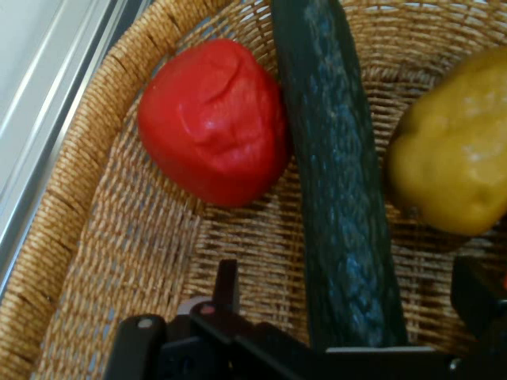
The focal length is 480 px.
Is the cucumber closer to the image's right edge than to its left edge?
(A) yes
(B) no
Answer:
A
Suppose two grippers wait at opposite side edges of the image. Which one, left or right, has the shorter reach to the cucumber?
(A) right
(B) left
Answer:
A
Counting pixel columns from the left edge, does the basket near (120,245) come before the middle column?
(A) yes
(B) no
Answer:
A
